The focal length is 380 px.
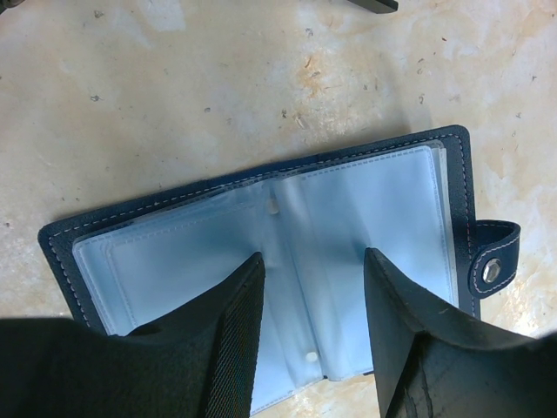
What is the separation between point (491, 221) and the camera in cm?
15.5

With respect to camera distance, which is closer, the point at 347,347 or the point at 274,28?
the point at 274,28

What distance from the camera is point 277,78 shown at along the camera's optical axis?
0.141 meters

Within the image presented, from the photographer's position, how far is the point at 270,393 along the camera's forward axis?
164mm

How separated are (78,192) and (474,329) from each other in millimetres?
129

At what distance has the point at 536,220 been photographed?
187 mm

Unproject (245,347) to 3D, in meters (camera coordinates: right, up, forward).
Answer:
(-0.009, -0.038, 0.106)

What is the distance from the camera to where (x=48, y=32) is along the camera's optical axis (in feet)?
0.406

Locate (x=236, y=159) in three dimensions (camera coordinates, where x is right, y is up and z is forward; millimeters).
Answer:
(-16, 19, 145)

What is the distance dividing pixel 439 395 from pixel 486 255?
110 mm

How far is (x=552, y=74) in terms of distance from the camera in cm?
16.7

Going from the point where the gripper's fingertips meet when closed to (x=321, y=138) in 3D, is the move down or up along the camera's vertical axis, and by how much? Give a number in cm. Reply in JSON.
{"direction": "up", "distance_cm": 4.8}

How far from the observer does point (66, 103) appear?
0.424ft

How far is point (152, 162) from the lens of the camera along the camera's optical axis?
5.48 inches

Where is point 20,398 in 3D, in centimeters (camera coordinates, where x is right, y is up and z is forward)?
(-2.1, -1.5, 3.3)

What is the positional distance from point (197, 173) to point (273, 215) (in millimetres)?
32

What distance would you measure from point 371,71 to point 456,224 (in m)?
0.072

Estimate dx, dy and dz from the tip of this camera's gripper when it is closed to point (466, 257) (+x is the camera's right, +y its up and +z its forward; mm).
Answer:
(67, -2, 8)

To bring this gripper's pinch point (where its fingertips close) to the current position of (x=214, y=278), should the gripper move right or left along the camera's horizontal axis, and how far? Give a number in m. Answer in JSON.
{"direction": "left", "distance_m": 0.039}

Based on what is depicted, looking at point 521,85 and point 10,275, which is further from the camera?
point 521,85

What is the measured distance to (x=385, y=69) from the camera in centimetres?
14.9

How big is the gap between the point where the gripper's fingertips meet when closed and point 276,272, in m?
0.017

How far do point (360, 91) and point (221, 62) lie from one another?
0.055m

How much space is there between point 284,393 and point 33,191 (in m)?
0.126

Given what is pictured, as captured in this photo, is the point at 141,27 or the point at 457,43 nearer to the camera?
the point at 141,27
